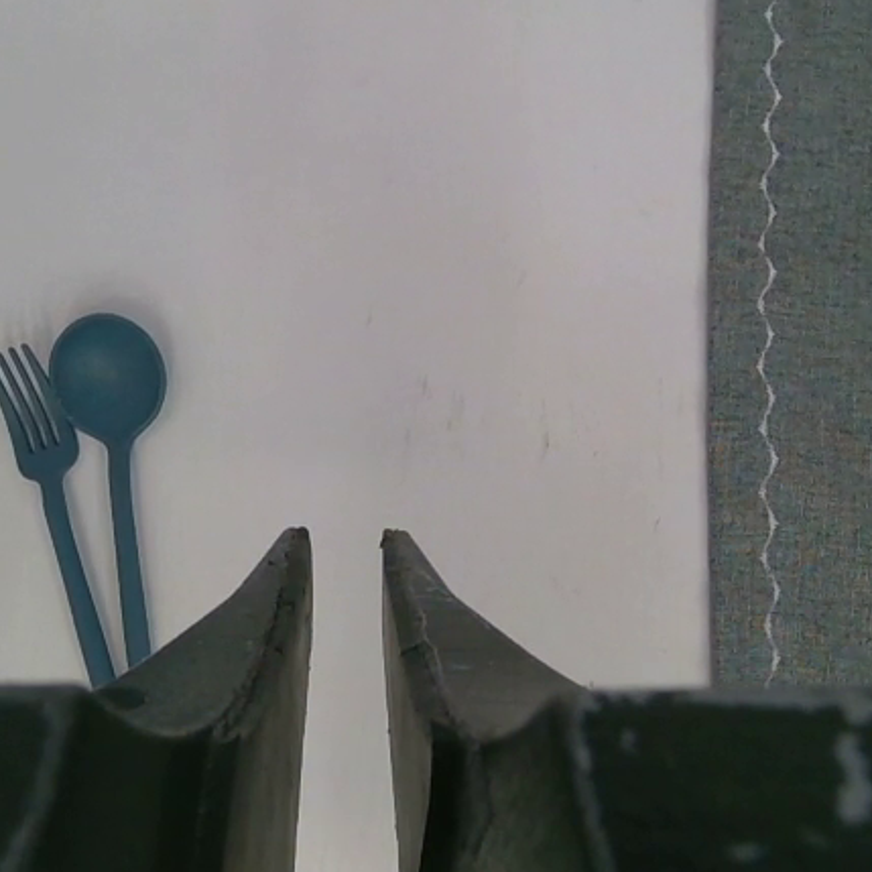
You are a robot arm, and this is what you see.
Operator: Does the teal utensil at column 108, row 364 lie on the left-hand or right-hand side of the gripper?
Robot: left
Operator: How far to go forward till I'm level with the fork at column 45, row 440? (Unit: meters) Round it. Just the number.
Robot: 0.11
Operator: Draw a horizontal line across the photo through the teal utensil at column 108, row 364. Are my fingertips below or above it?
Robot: below
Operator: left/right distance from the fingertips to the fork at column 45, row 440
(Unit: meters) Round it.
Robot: left: 0.11
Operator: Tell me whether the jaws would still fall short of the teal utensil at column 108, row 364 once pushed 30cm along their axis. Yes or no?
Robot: no
